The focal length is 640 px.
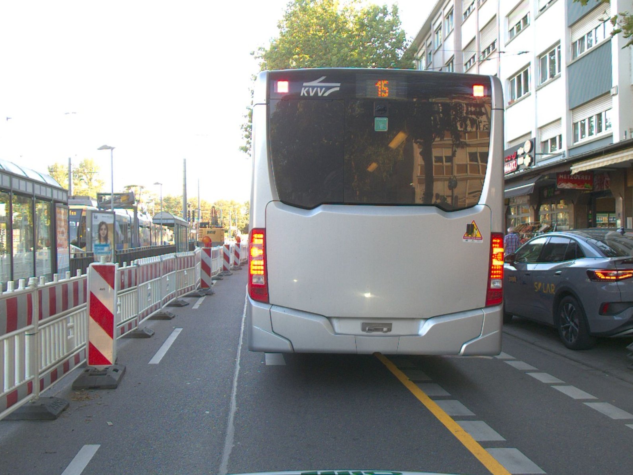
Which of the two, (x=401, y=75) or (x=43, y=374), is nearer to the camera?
(x=43, y=374)

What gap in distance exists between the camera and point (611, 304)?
7893mm

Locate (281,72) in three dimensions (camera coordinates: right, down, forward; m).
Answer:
(-0.34, -1.50, 6.10)

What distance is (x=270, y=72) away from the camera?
616 cm

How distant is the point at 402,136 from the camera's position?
601 centimetres

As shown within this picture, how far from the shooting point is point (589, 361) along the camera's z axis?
808 centimetres

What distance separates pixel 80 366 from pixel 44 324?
72cm

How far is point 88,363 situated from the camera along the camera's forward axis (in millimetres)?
6758

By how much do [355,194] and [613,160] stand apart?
12.2 metres

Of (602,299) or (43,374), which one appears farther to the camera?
(602,299)

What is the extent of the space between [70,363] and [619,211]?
17776 mm

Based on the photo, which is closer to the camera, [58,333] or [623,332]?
[58,333]

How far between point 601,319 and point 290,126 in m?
4.99

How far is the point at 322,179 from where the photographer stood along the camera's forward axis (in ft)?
19.9

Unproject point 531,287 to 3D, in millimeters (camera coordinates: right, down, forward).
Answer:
(3436, 769, 10206)

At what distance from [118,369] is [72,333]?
58 cm

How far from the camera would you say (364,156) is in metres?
6.06

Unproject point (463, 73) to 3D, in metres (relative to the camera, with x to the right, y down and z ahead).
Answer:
(1.38, -1.48, 6.01)

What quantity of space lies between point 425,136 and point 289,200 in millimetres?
1415

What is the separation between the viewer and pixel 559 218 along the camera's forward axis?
2442 cm

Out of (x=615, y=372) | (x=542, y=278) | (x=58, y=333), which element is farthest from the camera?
(x=542, y=278)

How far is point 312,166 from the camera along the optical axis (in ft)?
19.9

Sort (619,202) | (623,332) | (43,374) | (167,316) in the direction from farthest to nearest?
(619,202), (167,316), (623,332), (43,374)
